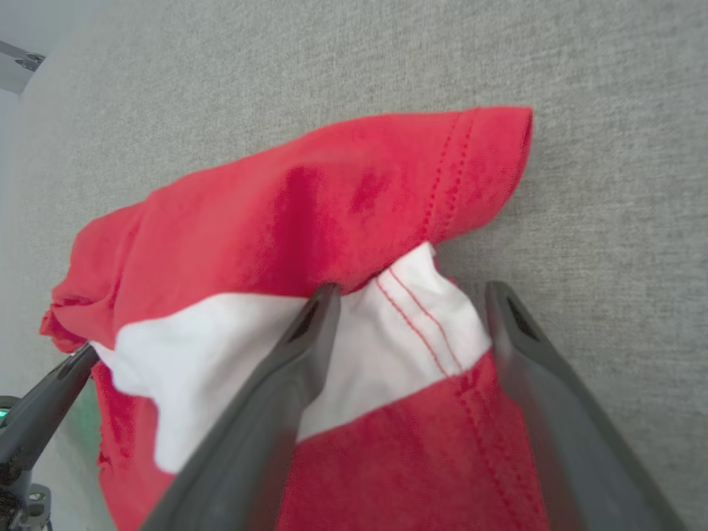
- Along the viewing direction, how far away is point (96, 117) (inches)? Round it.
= 11
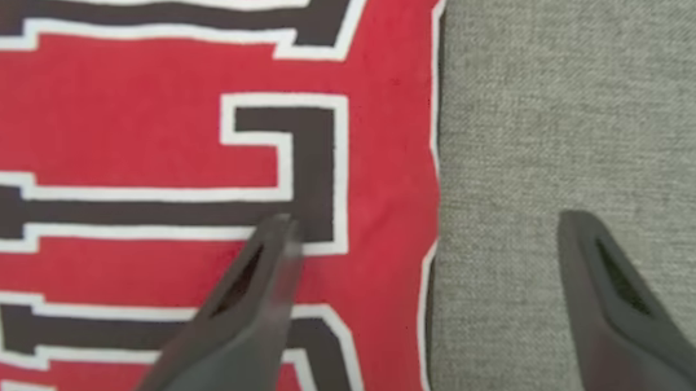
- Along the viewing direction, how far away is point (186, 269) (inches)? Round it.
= 4
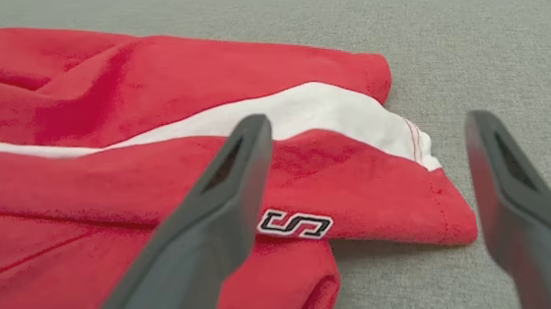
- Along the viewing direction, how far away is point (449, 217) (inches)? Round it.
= 8
